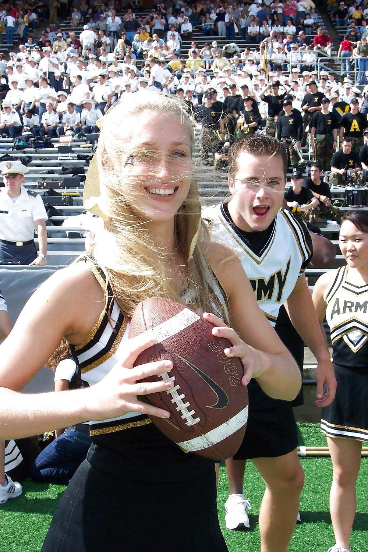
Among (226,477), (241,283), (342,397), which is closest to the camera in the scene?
(241,283)

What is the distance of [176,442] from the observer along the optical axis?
4.49 feet

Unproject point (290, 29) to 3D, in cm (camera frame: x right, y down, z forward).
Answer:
(410, -952, 2236)

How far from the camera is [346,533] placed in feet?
9.30

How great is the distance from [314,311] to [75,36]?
22.8 meters

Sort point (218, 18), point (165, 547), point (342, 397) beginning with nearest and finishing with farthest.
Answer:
point (165, 547) → point (342, 397) → point (218, 18)

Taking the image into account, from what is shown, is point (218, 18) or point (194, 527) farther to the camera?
point (218, 18)

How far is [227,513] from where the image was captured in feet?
10.6

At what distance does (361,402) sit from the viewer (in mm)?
2979

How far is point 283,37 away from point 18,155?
1222cm

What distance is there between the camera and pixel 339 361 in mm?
3098

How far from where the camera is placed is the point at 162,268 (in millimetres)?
1524

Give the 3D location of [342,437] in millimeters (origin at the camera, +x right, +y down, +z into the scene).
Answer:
(796, 814, 2914)

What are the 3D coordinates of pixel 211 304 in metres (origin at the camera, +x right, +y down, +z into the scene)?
(0.08, 0.08, 1.59)

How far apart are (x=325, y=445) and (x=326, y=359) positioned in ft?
6.03

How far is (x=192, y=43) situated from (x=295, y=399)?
20584 mm

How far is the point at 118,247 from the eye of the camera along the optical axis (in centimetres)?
149

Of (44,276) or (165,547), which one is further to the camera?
(44,276)

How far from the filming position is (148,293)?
58.1 inches

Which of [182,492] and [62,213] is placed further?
[62,213]

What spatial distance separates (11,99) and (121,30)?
9.27m

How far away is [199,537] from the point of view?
1483mm

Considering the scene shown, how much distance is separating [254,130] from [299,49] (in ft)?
26.0
